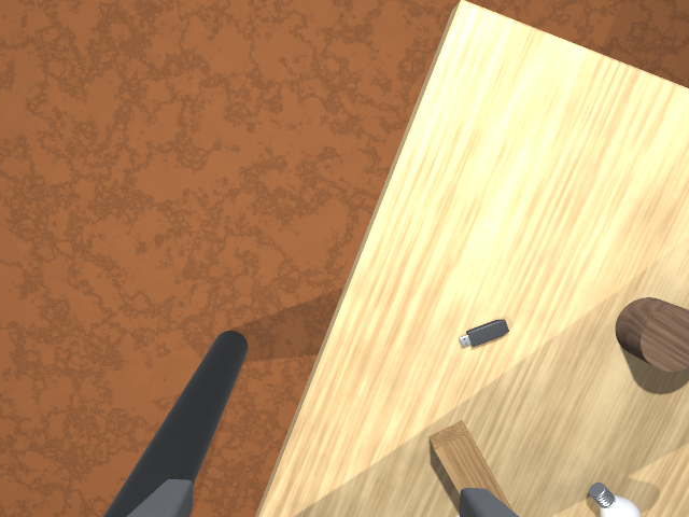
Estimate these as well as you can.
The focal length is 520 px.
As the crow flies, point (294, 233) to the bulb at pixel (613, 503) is thirty-nine inches.
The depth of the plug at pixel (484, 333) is sixteen inches.
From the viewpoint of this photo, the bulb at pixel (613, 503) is seventeen inches away.
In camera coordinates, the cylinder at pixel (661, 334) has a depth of fifteen inches.
